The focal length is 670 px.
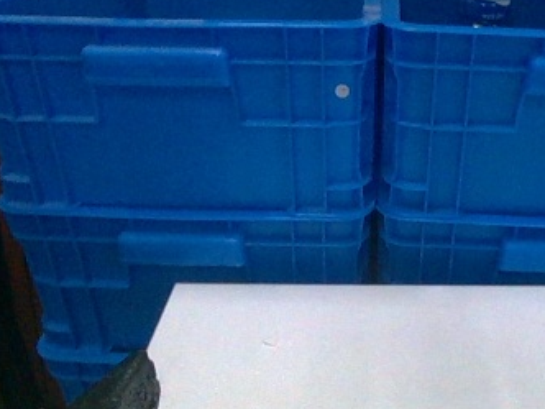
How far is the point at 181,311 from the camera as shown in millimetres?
539

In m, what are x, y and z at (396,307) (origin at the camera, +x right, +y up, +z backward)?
(0.099, -0.083, -0.521)

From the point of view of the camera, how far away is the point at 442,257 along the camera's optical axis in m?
0.558

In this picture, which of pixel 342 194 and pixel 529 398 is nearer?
pixel 529 398

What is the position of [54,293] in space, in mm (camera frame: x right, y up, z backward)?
(-190, -80, -622)

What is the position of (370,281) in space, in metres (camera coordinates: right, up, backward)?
(0.089, -0.071, -0.603)

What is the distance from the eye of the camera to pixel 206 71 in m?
0.483

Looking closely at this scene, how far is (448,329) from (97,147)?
0.305 meters

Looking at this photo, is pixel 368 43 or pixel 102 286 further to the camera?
pixel 102 286

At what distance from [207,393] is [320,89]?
9.08 inches

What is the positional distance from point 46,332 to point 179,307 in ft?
0.618

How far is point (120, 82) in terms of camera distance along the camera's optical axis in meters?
0.500

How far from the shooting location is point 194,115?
515mm

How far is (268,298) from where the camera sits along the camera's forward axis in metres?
0.546

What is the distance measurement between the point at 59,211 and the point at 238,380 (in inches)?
8.36

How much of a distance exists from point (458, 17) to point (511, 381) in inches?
21.64

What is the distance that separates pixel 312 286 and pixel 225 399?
138 mm

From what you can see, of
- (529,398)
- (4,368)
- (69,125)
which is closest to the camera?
(529,398)

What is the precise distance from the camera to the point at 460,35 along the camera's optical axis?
0.461 m

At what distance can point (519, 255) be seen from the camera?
0.532 meters

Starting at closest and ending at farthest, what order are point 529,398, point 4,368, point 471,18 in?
1. point 529,398
2. point 471,18
3. point 4,368

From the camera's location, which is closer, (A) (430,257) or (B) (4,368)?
(A) (430,257)

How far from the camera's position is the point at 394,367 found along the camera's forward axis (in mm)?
464
